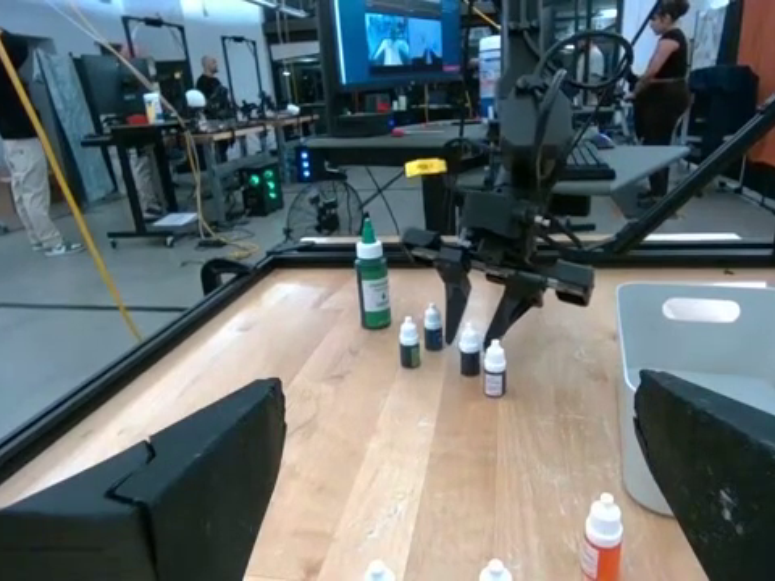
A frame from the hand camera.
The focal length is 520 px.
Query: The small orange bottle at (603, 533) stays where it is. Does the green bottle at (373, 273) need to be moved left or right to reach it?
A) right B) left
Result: A
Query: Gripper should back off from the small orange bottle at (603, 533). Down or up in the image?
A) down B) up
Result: B
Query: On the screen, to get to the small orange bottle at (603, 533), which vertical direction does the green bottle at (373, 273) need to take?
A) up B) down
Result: B
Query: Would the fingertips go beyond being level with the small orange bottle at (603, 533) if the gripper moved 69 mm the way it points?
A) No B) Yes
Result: A
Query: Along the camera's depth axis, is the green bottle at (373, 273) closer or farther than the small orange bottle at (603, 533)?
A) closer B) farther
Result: B
